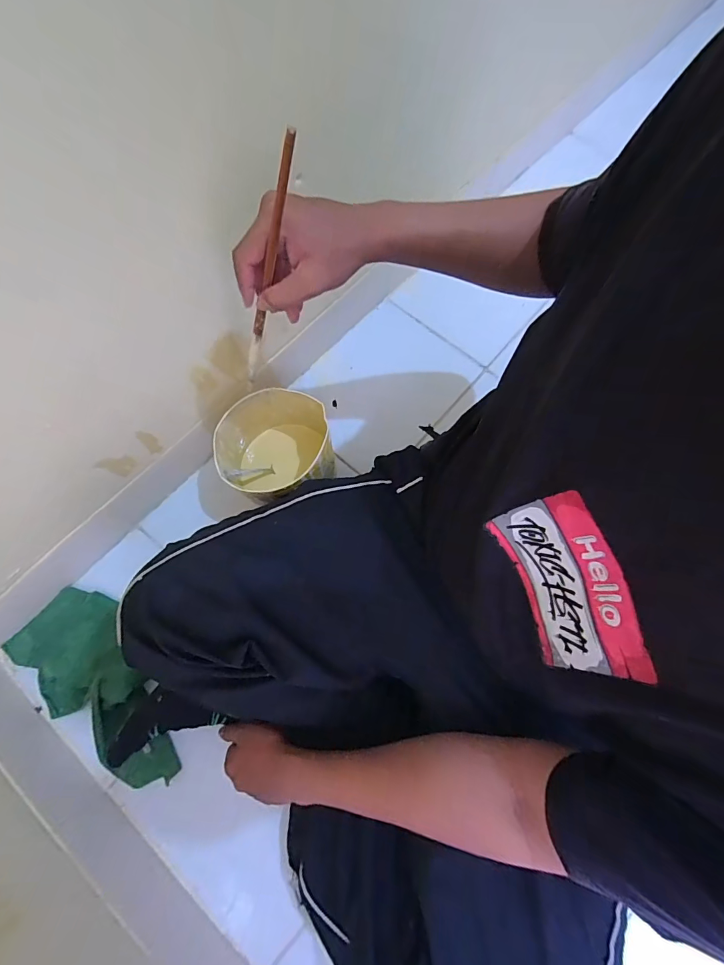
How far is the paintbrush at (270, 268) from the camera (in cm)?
37.3
